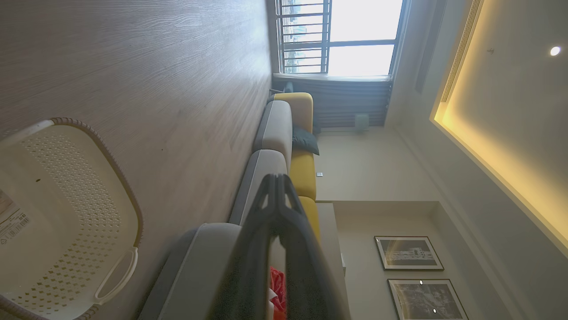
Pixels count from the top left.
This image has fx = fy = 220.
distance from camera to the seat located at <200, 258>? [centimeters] 69 centimetres
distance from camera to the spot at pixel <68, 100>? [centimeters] 46 centimetres
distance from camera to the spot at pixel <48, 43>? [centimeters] 41 centimetres
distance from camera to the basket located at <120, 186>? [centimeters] 42 centimetres
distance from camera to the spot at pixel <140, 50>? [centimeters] 68 centimetres
